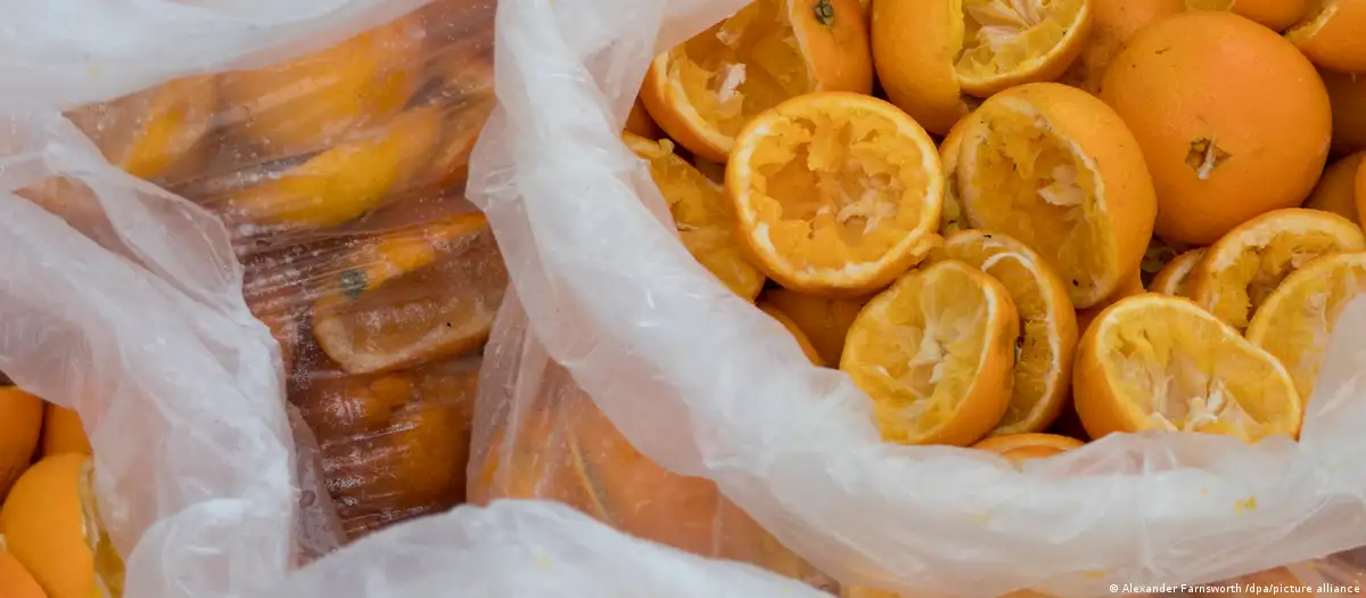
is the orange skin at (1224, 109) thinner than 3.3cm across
no
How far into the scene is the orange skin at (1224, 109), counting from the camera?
55.5cm
